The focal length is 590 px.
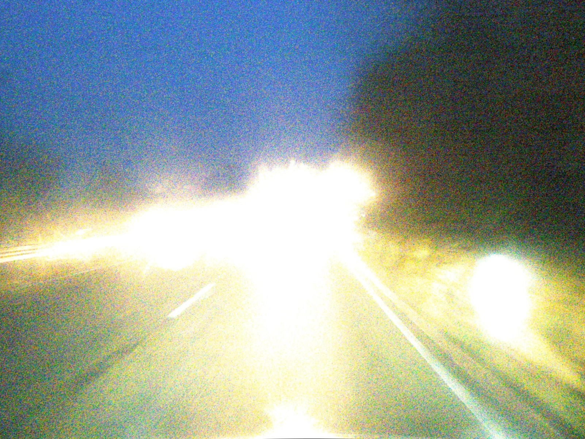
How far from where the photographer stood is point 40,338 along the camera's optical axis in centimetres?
725

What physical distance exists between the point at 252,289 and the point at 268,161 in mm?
41353

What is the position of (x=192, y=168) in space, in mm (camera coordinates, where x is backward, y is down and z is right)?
(-25171, -2059, -4235)

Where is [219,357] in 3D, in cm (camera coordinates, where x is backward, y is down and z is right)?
(-653, 144, -80)

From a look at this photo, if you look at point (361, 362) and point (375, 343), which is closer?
point (361, 362)

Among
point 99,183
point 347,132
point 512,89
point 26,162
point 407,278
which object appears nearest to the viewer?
point 407,278

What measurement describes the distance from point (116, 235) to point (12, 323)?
55.5 feet

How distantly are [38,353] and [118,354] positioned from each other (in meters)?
0.90

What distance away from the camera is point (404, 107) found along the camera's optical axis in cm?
2551

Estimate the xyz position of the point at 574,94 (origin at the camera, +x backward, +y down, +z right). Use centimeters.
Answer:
(-1000, -204, 485)

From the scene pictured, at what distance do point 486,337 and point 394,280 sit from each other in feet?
19.4

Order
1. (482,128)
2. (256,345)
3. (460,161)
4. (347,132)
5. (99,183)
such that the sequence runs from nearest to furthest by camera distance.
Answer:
(256,345)
(482,128)
(460,161)
(99,183)
(347,132)

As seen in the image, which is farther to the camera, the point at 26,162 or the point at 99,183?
the point at 26,162

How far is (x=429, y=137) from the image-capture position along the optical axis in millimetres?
19564

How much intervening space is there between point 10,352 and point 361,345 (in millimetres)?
3922

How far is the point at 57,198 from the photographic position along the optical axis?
1948 inches

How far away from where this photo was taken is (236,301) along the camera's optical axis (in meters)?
10.5

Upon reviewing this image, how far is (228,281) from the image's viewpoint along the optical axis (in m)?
13.7

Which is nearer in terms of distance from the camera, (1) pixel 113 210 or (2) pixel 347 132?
(1) pixel 113 210

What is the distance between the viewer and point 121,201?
81.2 ft

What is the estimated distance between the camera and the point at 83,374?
227 inches

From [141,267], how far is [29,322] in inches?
655

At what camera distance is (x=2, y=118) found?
21.3 m
